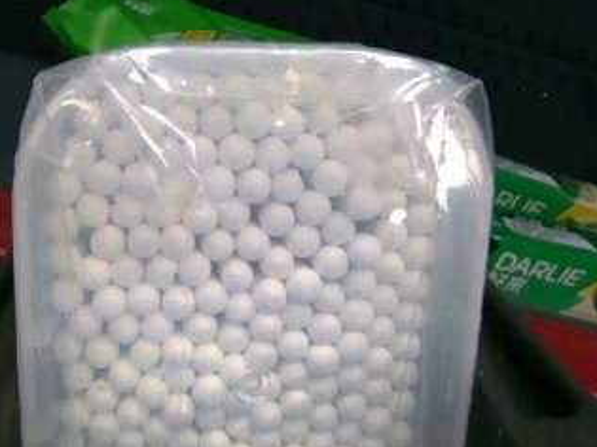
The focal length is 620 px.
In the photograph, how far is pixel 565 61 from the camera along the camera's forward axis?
0.65 meters

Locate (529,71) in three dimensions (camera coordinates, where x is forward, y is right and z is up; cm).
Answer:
(64.8, 21.4, 14.4)

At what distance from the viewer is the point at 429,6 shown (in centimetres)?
60.7

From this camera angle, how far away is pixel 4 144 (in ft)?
1.15

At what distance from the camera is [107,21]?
28.8cm

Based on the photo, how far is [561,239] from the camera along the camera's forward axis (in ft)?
1.33

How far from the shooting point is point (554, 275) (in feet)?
1.34

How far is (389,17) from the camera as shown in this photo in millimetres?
608

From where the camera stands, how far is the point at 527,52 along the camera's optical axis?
2.092ft

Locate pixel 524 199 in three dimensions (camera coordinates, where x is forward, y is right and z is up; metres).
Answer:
(0.452, 0.147, 0.015)

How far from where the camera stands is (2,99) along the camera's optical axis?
380 millimetres
